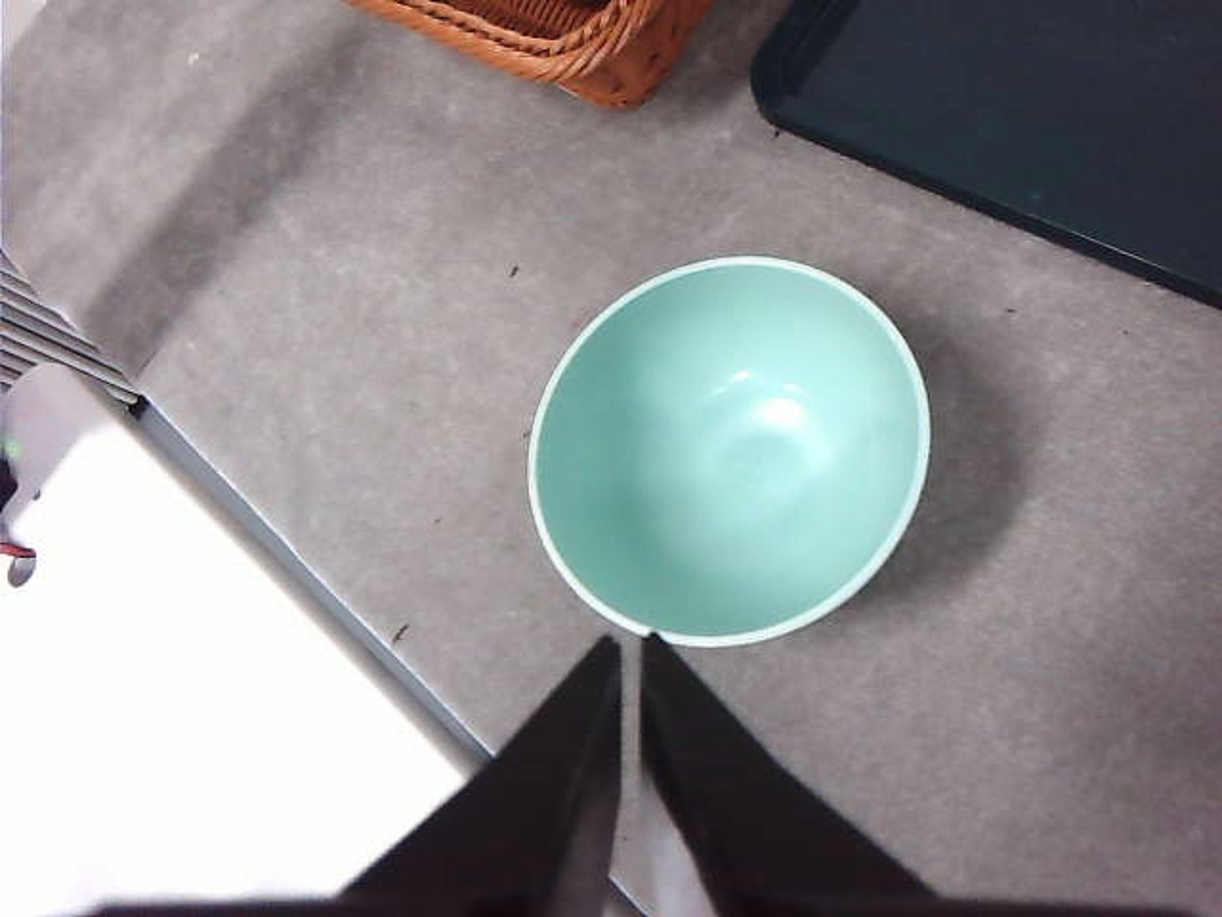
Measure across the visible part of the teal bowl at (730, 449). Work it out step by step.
True size ≈ 11.7 cm
Opposite edges: (529, 452), (927, 452)
Size in the image = 927 − 529 = 398 px
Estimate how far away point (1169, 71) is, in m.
0.286
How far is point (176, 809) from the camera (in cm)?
34.7
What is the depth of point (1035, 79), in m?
0.304
